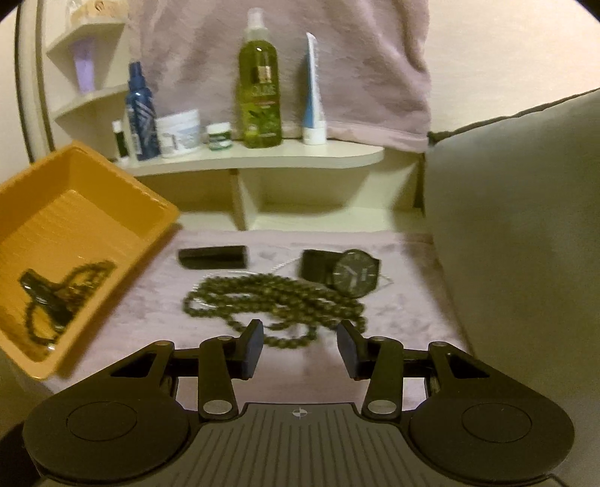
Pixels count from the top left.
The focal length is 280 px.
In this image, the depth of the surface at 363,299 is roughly 0.24 m.
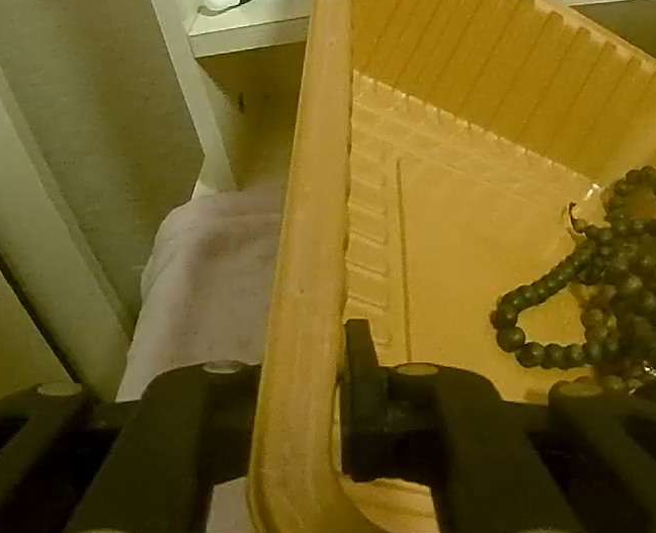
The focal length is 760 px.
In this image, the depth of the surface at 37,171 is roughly 0.48 m.
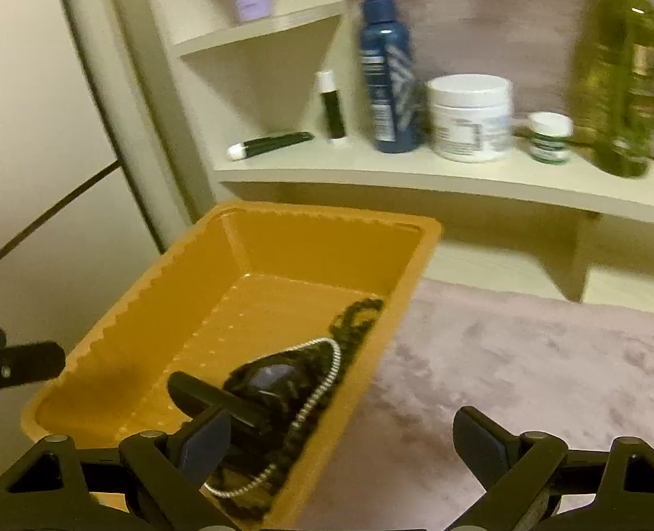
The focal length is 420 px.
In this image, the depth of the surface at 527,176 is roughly 0.27 m.
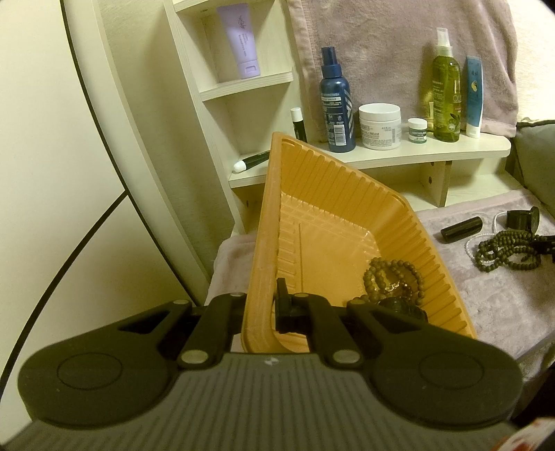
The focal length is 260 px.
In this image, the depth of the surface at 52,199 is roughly 0.26 m.
